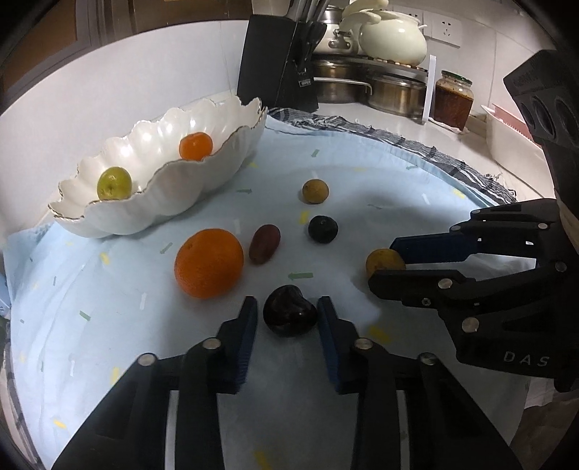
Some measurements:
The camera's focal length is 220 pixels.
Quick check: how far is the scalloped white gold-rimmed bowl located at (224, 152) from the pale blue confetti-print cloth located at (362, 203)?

4.9 inches.

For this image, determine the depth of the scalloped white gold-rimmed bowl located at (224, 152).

6.1 inches.

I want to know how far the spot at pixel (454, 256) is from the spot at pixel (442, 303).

2.1 inches.

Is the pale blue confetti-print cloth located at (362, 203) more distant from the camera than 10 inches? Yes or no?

No.

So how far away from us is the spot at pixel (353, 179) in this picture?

8.2 inches.

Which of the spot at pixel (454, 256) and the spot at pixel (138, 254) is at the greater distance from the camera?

The spot at pixel (138, 254).

